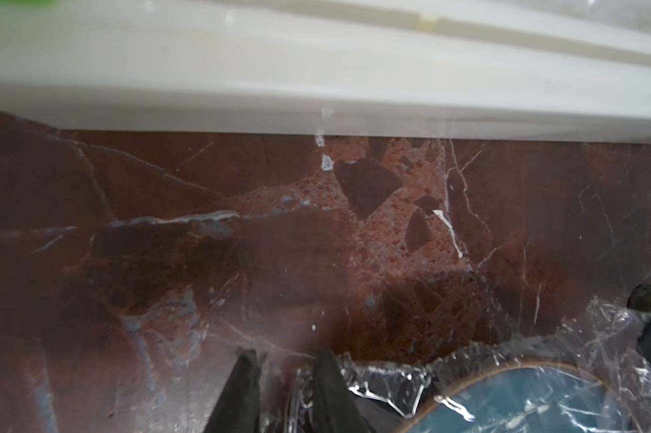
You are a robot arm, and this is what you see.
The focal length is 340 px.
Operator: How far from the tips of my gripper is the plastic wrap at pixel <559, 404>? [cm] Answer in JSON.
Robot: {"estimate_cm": 12.3}
